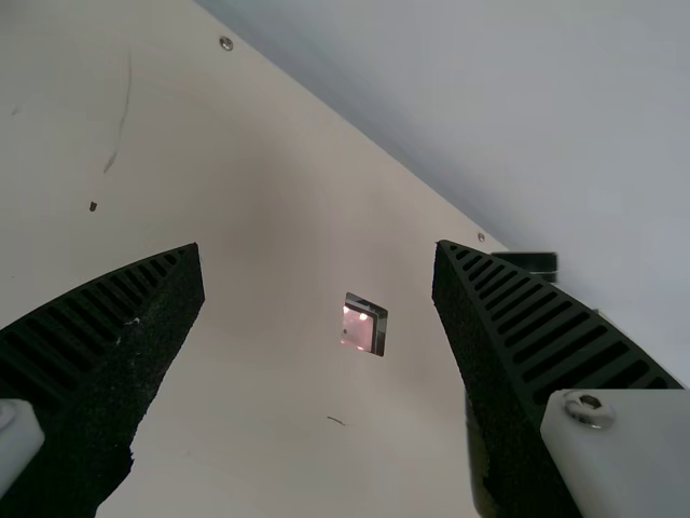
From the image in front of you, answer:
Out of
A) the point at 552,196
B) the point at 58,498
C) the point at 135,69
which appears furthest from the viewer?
the point at 552,196

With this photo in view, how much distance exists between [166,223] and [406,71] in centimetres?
32.1

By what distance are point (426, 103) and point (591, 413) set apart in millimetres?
500

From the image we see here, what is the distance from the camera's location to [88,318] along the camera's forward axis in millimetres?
89

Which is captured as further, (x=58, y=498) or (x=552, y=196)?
(x=552, y=196)

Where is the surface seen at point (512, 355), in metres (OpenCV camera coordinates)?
(0.033, 0.020, 0.083)

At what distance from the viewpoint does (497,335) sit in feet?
0.29

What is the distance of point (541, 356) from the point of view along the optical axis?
3.21 inches

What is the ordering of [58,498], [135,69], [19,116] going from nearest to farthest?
1. [58,498]
2. [19,116]
3. [135,69]

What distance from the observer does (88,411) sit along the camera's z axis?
0.242ft

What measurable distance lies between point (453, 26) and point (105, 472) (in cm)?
46.9

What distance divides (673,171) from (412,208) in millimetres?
338

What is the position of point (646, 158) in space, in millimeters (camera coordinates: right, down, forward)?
(382, -120, 529)

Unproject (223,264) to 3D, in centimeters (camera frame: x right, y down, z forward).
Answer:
(-9.8, 1.0, 34.0)

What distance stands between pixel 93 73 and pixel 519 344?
345mm

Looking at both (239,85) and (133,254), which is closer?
(133,254)

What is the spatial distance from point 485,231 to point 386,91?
286 millimetres

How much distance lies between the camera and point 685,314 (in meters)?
0.84

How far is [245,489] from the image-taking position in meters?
0.30

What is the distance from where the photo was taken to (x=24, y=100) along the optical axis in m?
0.27

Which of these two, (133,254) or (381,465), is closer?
(133,254)

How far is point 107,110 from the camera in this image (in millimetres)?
305

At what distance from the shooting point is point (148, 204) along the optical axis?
0.31m
